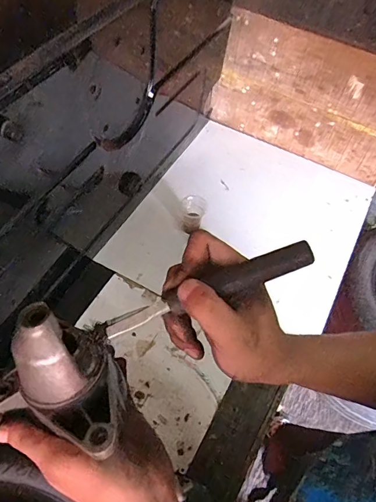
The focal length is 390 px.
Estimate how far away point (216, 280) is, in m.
0.27
